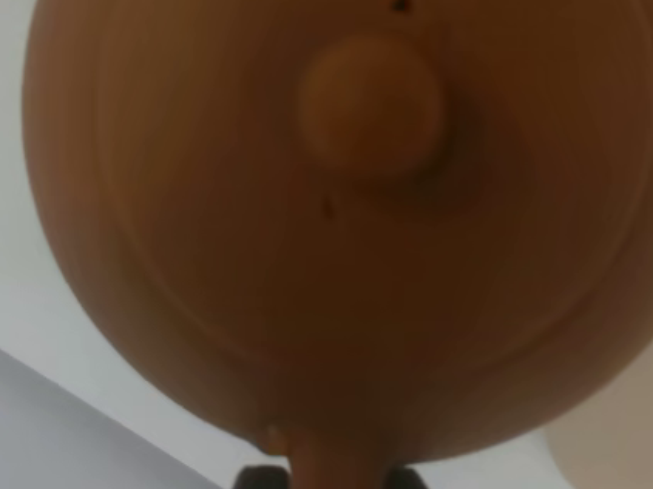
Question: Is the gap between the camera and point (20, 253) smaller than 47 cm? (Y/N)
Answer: Y

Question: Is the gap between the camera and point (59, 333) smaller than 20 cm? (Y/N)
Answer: N

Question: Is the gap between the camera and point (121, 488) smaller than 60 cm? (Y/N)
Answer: Y

